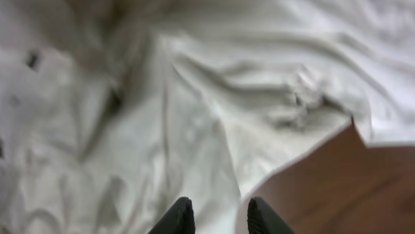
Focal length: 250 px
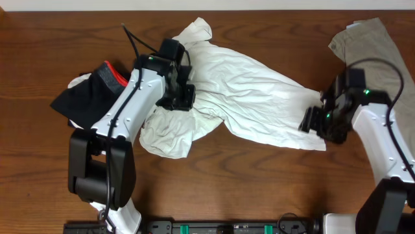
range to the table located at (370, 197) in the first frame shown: 23.5 cm
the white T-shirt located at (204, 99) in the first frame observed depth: 16.3 cm
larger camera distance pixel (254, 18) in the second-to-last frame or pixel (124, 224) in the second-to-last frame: pixel (124, 224) in the second-to-last frame
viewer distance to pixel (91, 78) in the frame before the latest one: 14.7 cm
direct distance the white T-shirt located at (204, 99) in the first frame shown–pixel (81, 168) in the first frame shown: 9.2 cm
